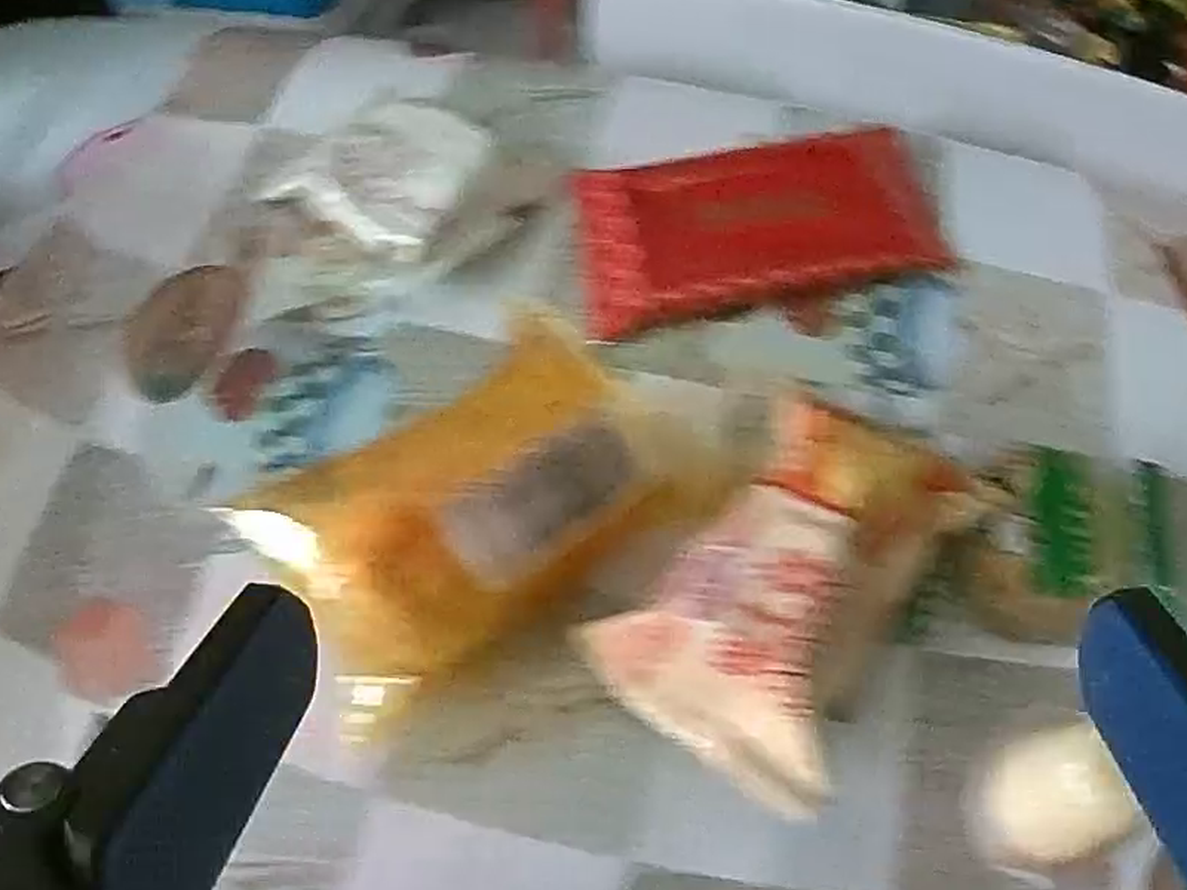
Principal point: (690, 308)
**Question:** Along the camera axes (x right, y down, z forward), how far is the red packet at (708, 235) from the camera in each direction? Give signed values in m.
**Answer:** (0.005, -0.030, 0.274)

